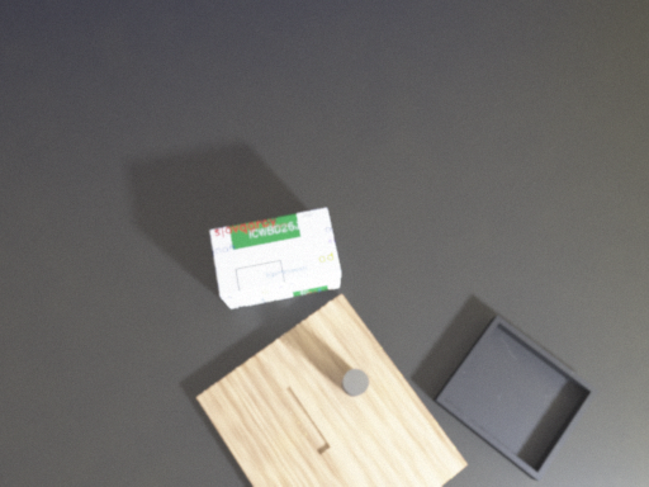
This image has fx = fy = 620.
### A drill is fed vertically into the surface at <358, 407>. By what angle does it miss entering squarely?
Roughly 0 deg.

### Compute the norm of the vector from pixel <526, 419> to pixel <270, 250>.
Roughly 244 millimeters.

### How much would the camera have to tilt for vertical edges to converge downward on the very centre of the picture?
Roughly 15 deg.

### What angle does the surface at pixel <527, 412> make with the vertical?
Roughly 90 deg.

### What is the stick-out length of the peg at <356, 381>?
Roughly 43 millimeters.

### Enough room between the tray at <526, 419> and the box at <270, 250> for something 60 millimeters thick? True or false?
True.

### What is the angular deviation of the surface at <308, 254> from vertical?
Roughly 90 deg.

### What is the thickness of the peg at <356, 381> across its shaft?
Roughly 19 millimeters.

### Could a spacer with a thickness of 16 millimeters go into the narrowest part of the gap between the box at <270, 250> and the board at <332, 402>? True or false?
False.

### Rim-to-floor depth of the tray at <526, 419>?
Roughly 15 millimeters.

